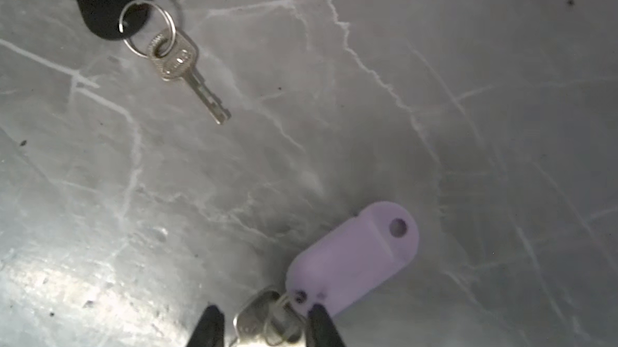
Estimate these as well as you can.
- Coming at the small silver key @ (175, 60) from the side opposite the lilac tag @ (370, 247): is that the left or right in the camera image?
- left
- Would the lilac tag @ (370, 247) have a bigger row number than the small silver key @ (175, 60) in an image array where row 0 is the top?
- yes
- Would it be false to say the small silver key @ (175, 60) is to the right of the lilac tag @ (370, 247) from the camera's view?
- yes
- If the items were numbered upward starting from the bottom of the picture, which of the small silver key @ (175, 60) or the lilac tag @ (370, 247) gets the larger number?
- the small silver key
